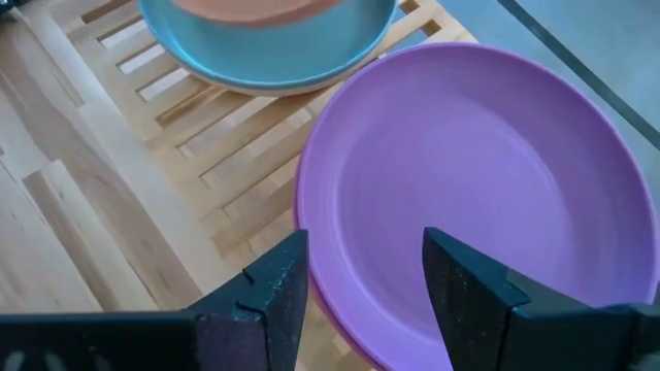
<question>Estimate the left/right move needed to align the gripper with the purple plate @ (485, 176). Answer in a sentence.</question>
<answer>Relative to the jaws, the side-to-side position of the purple plate @ (485, 176) is 80 mm right.</answer>
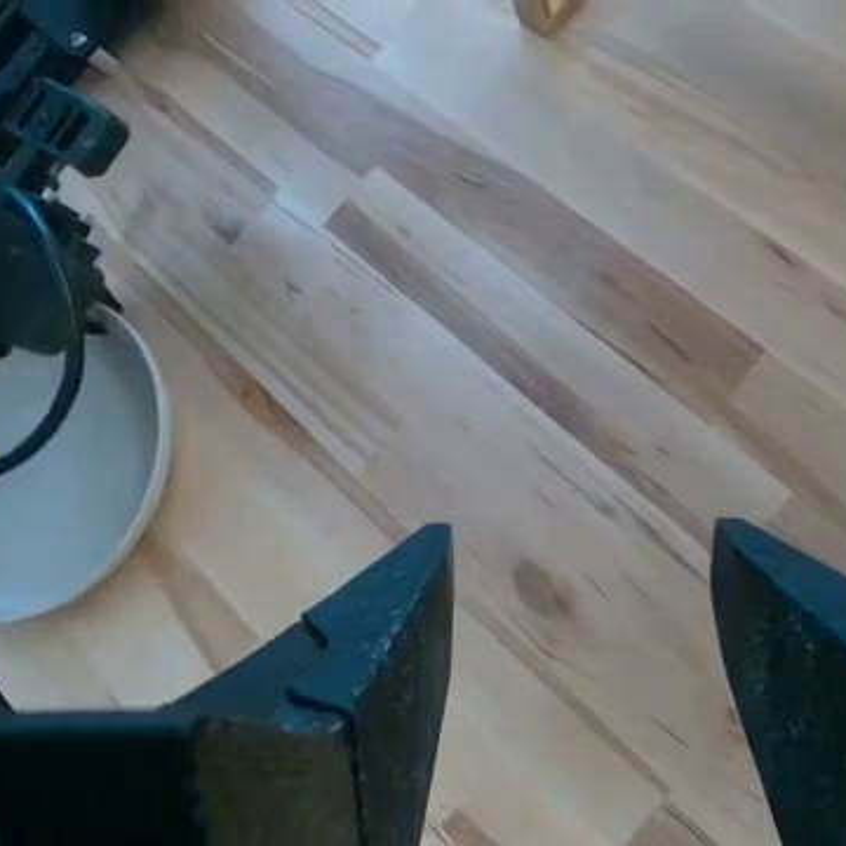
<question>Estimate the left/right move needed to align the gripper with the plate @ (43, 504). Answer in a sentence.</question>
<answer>Relative to the jaws, the side-to-side position of the plate @ (43, 504) is 284 mm left.</answer>
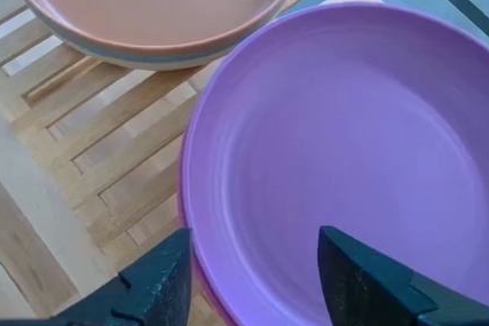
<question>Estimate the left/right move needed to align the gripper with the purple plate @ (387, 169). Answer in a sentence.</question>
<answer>Relative to the jaws, the side-to-side position of the purple plate @ (387, 169) is 78 mm right.</answer>
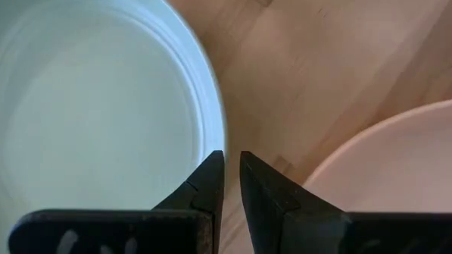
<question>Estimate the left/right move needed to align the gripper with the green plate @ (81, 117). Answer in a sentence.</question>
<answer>Relative to the jaws, the side-to-side position of the green plate @ (81, 117) is 96 mm left.</answer>
